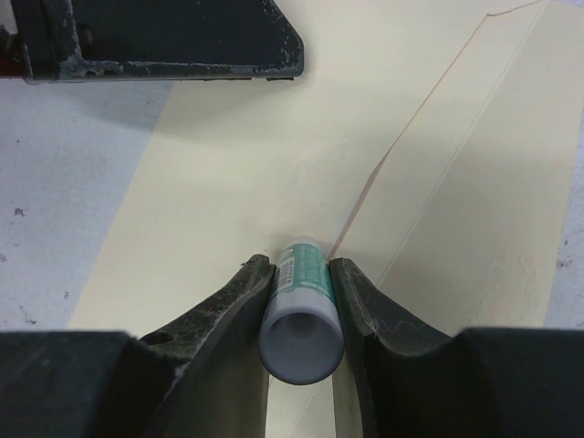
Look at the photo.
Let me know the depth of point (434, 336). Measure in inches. 2.9 inches.
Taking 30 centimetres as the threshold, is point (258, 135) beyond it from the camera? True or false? False.
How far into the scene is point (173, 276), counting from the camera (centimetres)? 17.1 centimetres.
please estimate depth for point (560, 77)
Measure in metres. 0.143 metres.
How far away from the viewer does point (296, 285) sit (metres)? 0.107 metres.
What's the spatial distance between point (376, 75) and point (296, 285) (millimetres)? 89 millimetres.
